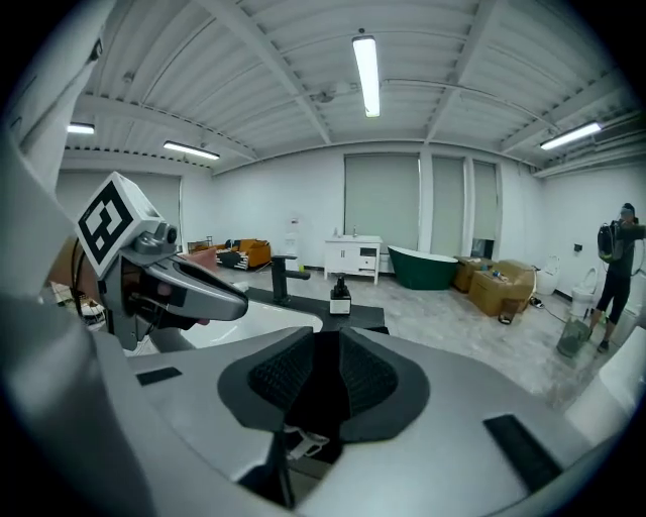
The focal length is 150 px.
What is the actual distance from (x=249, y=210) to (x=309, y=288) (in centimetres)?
273.5

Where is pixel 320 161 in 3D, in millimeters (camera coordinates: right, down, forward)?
(-82, -2011, 3069)

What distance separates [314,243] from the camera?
11.097 ft

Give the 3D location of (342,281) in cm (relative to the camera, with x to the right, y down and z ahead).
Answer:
(6.1, 9.5, 50.1)

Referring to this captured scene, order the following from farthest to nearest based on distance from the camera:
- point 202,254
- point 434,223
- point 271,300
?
point 434,223, point 202,254, point 271,300

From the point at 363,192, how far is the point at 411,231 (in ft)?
4.192

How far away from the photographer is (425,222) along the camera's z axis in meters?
2.651

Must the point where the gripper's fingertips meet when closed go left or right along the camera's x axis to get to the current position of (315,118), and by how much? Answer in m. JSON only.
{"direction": "left", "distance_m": 0.128}

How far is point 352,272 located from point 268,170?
3.151m

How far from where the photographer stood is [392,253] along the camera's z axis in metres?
2.518

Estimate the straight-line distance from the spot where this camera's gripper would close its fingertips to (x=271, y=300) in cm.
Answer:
54.9

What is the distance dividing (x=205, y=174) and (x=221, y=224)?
1702 millimetres

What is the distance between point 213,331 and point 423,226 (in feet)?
10.914

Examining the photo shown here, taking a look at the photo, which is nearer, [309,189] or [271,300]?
[271,300]

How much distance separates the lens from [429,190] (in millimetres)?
2519

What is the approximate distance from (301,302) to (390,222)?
2.910 meters

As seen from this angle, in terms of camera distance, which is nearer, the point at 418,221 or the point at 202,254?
the point at 202,254

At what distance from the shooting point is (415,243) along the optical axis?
2.886 m

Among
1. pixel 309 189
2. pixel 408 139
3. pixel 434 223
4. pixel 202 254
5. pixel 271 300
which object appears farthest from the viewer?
pixel 309 189

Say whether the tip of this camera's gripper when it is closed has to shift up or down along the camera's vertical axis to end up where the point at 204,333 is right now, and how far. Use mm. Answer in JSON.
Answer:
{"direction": "down", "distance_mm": 211}

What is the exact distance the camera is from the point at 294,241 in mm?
3176

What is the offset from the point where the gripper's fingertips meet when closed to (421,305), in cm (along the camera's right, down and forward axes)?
(133.5, 67.1, 172.0)

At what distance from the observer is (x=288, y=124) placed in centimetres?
227.9

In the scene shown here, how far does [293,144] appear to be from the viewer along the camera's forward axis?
2.936 metres

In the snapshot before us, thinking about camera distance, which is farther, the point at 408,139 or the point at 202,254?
the point at 408,139

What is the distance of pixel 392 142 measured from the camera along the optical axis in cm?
256.4

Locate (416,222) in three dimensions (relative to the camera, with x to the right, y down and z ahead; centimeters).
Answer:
(187.9, -61.1, 281.8)
